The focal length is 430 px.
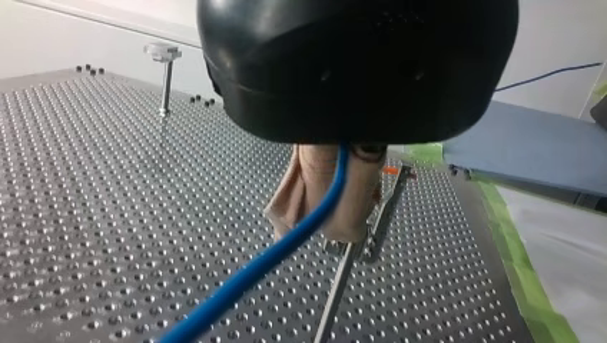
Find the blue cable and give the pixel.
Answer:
(251, 276)

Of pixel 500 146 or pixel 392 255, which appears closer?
pixel 392 255

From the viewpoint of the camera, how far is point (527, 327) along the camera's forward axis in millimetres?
413

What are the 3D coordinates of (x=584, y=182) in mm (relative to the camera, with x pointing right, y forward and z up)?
(547, 864, 6)

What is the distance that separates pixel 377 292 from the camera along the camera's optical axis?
408 millimetres

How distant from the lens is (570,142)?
3.484 feet

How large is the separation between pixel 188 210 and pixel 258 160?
0.203 m

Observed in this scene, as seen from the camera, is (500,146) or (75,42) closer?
(500,146)

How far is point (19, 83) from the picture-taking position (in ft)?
2.327

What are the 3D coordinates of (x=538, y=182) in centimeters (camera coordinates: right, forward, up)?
(44.8, 84.9, 0.6)

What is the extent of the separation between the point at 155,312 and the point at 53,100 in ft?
1.650

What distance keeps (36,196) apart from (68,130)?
19.2 cm

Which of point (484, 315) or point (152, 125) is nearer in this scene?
point (484, 315)

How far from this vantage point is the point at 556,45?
1306mm

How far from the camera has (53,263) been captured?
0.341m

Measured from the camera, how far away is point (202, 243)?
0.414 m

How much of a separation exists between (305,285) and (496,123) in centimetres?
89.5

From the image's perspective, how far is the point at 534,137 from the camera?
1050 mm
